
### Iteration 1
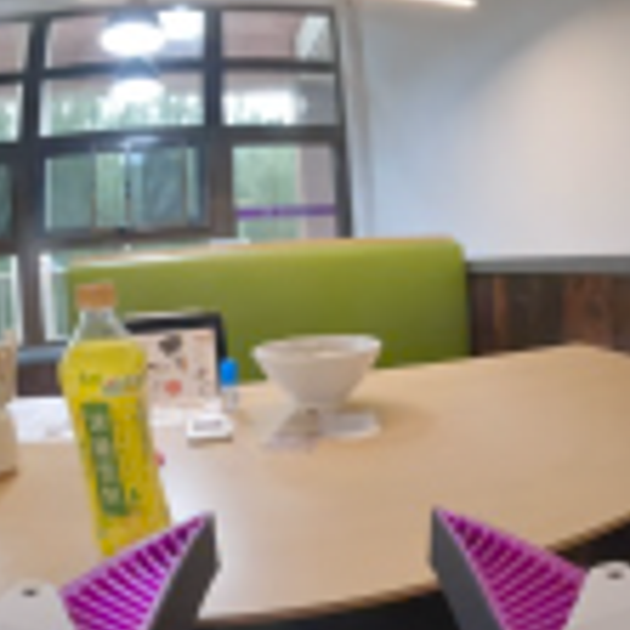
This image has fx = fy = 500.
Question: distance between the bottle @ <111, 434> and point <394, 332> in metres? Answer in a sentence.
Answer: It comes to 1.33 m.

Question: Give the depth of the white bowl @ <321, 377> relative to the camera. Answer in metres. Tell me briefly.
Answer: Roughly 0.72 m.


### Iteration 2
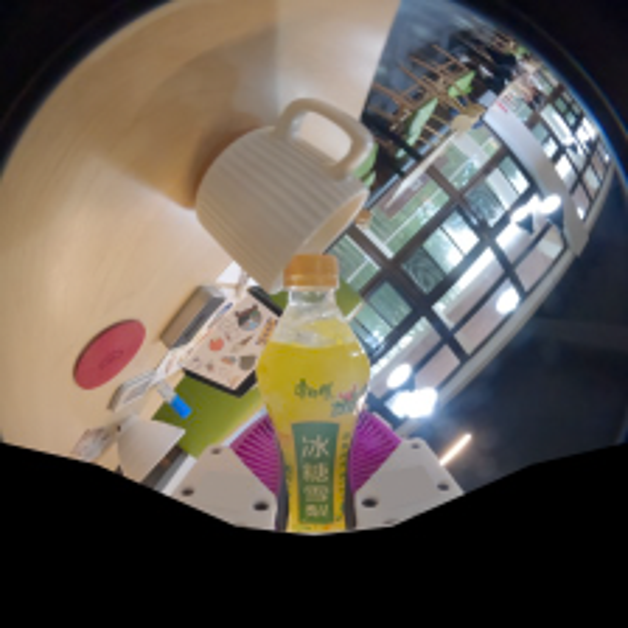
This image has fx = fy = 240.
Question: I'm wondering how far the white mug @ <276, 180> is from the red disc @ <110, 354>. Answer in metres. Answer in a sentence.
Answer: I'd say 0.19 m.

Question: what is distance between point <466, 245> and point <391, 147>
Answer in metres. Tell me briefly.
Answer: 1.58 m or so.

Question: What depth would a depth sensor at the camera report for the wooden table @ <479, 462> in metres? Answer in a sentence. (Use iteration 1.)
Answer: It's roughly 0.51 m from the lens.

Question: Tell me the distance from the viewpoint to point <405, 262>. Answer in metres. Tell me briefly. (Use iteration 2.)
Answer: About 2.82 m.

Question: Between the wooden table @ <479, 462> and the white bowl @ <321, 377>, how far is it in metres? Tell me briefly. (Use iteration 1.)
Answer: About 0.28 m apart.

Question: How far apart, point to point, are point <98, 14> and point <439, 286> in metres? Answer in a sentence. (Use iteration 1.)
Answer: It comes to 3.06 m.

